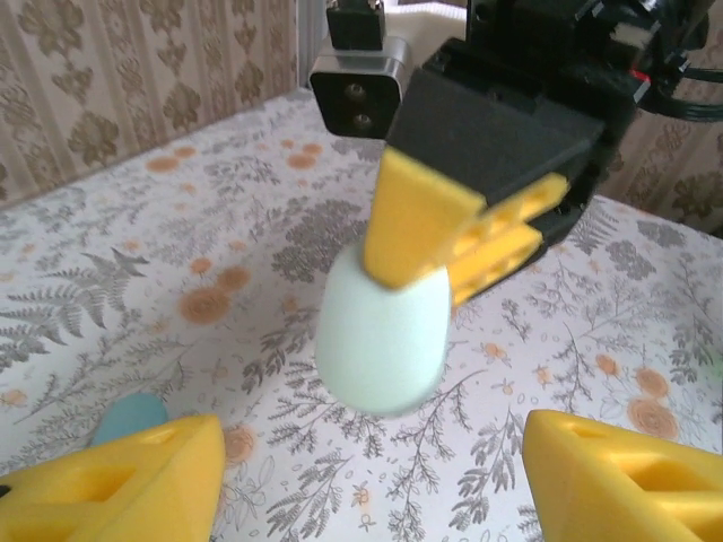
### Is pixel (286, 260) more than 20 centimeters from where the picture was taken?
Yep

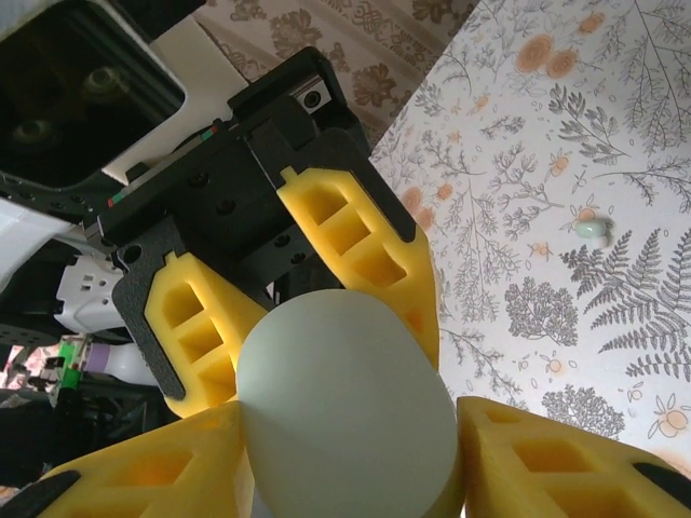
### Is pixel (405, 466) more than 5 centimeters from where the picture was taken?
Yep

